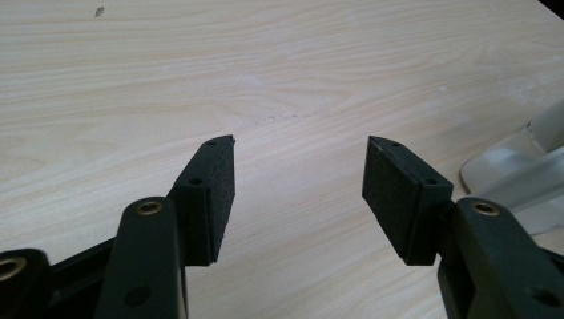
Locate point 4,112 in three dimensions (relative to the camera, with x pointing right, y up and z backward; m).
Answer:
(-0.180, 0.031, -0.187)

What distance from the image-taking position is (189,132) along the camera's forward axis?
211mm

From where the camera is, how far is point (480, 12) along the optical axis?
43.4 centimetres

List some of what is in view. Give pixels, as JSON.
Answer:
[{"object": "clear container", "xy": [526, 160]}]

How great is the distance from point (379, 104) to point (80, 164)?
0.804 ft

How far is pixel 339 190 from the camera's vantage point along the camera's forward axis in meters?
0.215

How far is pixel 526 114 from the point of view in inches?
12.76

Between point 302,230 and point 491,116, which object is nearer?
point 302,230

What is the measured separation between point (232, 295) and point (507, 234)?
0.140m

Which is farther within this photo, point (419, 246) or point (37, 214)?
point (37, 214)

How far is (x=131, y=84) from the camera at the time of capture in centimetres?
22.1

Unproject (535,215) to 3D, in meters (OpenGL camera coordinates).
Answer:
(0.176, -0.039, -0.199)

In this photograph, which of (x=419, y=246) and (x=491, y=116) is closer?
(x=419, y=246)

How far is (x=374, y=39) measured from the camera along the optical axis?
328mm

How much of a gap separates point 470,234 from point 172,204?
7.1cm

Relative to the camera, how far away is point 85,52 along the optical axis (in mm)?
226

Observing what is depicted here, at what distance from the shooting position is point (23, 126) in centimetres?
18.4

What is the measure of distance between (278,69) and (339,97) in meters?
0.062
